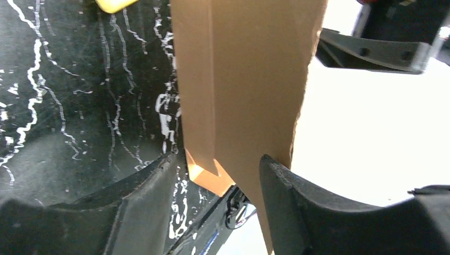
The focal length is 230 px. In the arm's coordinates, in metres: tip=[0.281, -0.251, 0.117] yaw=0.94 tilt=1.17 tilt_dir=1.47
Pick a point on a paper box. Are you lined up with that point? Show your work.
Paper box: pixel (250, 74)
Where the gripper would land if lowered vertically: (108, 130)
Offset right in the picture: about 0.040 m
Offset up in the picture: about 0.048 m
Picture right, in the arm's axes = (cos(yaw), sin(yaw)) = (cos(0.94), sin(0.94)) = (0.590, 0.808)
Picture up, in the arm's axes = (-sin(yaw), cos(yaw)) = (-0.808, 0.590)
Move = offset right * picture right + offset up * picture up = 0.040 * (0.590, 0.808) + 0.048 * (-0.808, 0.590) = (-0.015, 0.061) m
Goal = tip + move = (0.281, -0.251) + (-0.015, 0.061) = (0.266, -0.190) m
Length of the move = sqrt((-0.015)^2 + 0.061^2) = 0.063 m
Lined up (within 0.02 m)? 0.063 >= 0.02, so no
